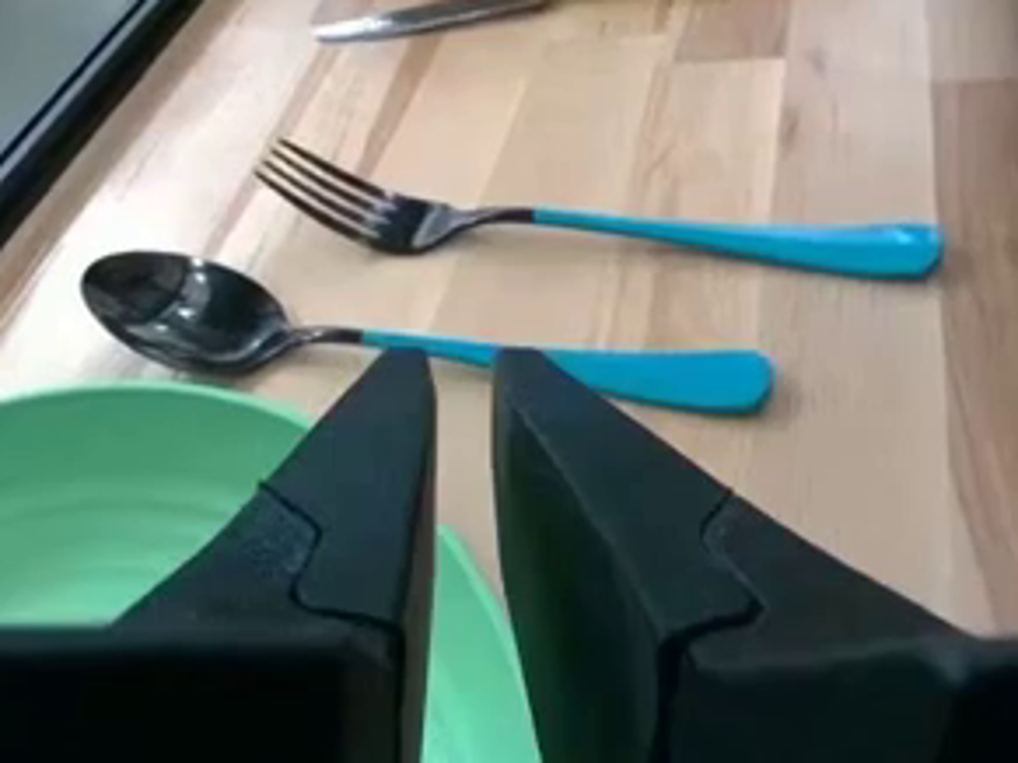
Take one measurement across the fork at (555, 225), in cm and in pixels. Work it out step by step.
Real span ≈ 20.6 cm
Opposite edges: (268, 188), (924, 273)
Span in the image = √((924 - 268)² + (273 - 188)²) = 661 px
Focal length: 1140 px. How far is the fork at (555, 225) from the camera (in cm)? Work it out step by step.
Distance from the camera = focal length × real span / span in the image = 1140 × 20.6 / 661 = 35.5 cm
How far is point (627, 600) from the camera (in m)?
0.068
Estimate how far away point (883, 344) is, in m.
0.272
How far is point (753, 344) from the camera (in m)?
0.284
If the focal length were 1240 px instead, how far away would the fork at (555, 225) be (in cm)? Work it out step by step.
Distance from the camera = focal length × real span / span in the image = 1240 × 20.6 / 661 = 38.6 cm
